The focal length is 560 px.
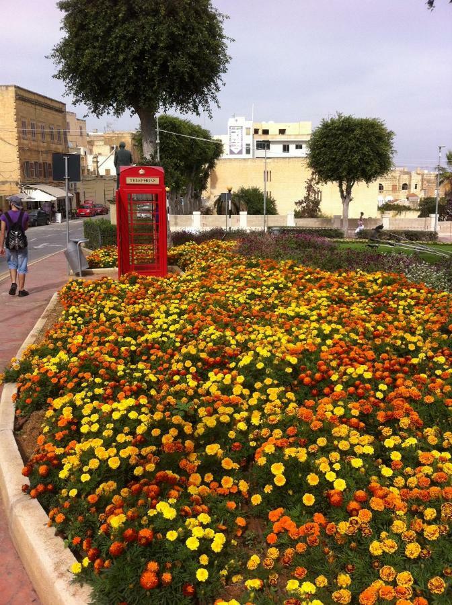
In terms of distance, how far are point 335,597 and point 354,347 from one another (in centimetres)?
279

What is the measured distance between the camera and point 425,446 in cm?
352

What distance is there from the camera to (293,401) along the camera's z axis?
4367 millimetres

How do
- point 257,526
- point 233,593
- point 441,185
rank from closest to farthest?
point 233,593
point 257,526
point 441,185

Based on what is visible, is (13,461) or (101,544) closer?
(101,544)

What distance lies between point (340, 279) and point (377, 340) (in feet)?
10.7

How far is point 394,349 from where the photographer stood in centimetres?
531

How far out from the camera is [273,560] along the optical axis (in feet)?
9.47

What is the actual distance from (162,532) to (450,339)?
3.51 m

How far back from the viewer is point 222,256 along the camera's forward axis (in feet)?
40.0

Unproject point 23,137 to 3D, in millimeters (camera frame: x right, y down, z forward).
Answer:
(-19257, -15732, 53188)

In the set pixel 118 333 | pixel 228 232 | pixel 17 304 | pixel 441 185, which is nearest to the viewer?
pixel 118 333

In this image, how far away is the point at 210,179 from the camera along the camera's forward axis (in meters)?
57.3

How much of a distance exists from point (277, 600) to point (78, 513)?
134cm

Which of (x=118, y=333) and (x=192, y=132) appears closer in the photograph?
(x=118, y=333)

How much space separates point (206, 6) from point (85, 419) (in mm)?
16003

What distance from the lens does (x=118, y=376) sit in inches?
203

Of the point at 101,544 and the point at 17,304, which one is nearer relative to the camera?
the point at 101,544

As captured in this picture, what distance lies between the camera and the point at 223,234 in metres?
19.7

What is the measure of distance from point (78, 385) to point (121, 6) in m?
14.3

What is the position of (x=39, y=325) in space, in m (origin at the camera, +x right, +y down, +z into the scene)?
(-2.80, 0.34, 8.38)

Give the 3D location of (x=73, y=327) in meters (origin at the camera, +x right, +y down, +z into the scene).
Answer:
(-1.87, 0.30, 6.86)

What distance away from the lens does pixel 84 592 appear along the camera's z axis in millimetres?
2846
